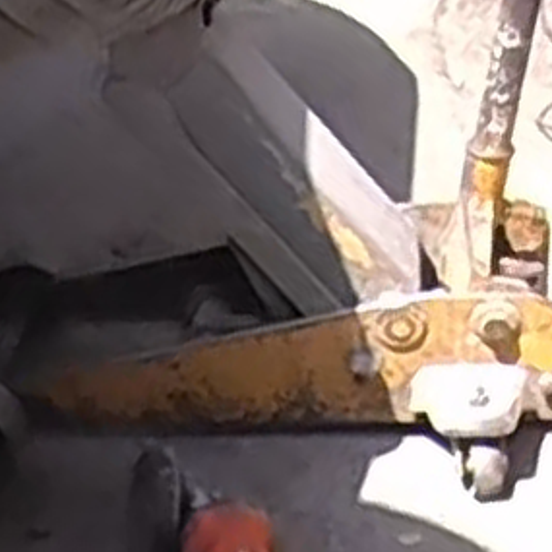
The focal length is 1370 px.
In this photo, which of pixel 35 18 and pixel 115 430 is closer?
pixel 35 18

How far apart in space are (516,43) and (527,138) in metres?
0.59

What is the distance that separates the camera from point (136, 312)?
4.455 ft

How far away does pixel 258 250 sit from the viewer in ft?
3.89

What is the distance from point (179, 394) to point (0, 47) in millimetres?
441

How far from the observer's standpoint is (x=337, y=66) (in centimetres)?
191.4

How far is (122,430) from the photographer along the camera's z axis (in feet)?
4.17

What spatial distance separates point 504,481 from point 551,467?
67 millimetres

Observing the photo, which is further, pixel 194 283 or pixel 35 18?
pixel 194 283

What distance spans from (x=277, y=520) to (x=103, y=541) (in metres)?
0.15

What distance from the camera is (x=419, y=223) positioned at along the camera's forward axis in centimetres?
131.6

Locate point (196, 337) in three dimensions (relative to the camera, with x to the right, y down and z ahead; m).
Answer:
(-0.072, 0.056, 1.257)

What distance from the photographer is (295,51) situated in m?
1.93

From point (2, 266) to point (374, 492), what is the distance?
0.49 metres

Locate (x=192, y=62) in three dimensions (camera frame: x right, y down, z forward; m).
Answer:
(-0.068, -0.174, 1.115)

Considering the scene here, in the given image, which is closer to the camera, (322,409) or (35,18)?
(35,18)

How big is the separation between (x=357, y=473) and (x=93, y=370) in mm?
257

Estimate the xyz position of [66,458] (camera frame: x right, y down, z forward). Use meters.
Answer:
(-0.190, 0.165, 1.276)

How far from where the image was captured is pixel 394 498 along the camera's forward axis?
1.20 metres

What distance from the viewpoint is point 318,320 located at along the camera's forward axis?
47.21 inches

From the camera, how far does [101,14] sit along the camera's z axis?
0.94 m
